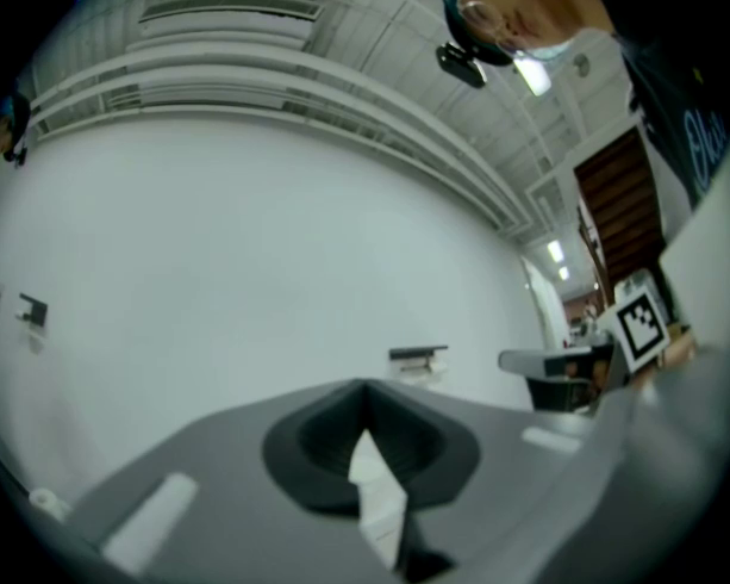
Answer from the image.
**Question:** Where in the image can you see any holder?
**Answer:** (418, 353)

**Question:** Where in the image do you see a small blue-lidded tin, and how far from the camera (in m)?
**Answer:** Not in the image.

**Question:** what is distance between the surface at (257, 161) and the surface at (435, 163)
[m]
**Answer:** 1.458

